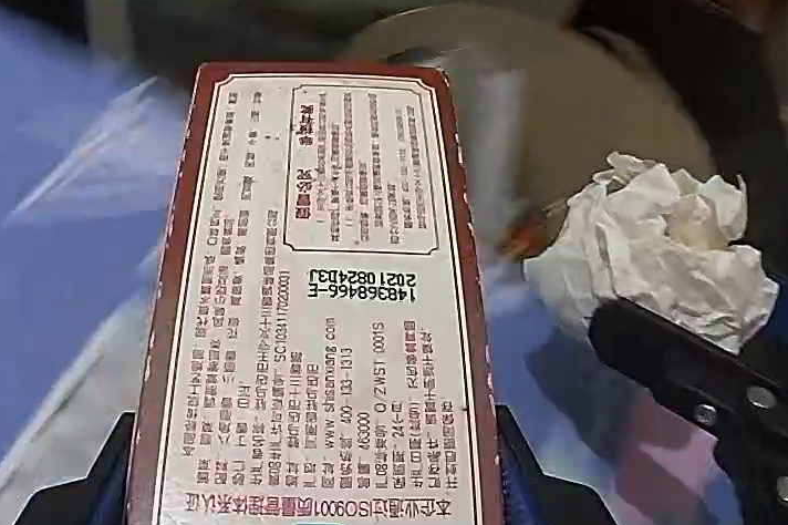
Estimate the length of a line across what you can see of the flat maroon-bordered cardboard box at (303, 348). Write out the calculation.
True size ≈ 5.6 cm
Edges: (151, 348), (488, 348)
Size in the image = 488 − 151 = 337 px
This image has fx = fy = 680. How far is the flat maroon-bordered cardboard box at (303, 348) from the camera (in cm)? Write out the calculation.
Depth = focal length × true size / size in the image = 680 × 5.6 / 337 = 11.3 cm
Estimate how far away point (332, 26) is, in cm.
49.5
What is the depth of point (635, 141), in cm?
38.9
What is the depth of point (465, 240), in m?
0.124
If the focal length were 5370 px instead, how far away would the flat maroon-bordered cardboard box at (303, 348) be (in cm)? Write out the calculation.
Depth = focal length × true size / size in the image = 5370 × 5.6 / 337 = 89.2 cm
